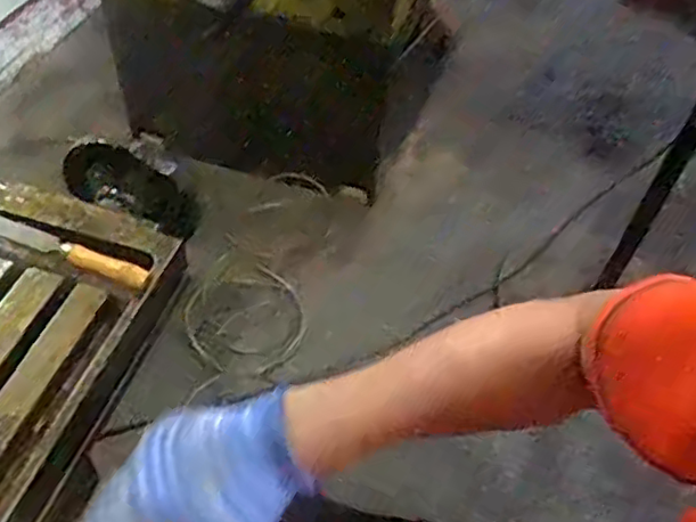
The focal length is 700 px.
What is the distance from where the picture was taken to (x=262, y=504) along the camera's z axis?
1.219ft

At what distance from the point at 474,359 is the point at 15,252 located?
44.1 centimetres

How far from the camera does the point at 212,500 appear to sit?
0.368 meters

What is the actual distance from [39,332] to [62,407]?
0.223 feet

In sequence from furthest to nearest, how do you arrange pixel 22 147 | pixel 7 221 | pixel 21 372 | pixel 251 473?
pixel 22 147 > pixel 7 221 > pixel 21 372 > pixel 251 473

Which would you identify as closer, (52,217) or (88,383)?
(88,383)

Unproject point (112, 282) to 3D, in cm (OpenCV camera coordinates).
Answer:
(-20.3, 1.8, 59.2)

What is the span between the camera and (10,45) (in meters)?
2.197

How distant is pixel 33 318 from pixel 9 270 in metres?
0.050

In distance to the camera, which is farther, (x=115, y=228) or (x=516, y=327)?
(x=115, y=228)

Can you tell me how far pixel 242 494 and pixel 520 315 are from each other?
7.58 inches

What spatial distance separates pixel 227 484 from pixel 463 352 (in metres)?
0.153

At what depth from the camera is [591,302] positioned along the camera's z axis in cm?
41.3

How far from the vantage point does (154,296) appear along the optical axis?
60.1 centimetres

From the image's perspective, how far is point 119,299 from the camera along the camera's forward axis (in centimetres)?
59.4

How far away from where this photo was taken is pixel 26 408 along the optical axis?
0.539 meters

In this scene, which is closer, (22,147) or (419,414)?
(419,414)

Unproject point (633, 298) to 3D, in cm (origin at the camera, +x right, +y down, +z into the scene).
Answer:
(15.2, 2.0, 38.5)

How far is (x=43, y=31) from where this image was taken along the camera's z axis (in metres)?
2.383

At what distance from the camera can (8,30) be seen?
219.0 cm

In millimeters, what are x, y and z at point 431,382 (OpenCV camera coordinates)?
(48, 70, 411)

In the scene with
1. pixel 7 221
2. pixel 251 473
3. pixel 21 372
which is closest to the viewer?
pixel 251 473

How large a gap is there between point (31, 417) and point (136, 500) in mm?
226
